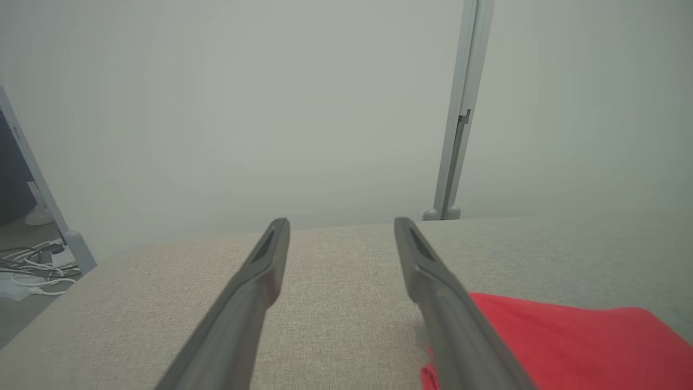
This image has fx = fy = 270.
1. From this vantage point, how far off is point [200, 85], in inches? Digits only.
21.1
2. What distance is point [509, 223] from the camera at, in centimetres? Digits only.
41.0
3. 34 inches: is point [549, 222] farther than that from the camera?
no
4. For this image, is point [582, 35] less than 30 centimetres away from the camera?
no
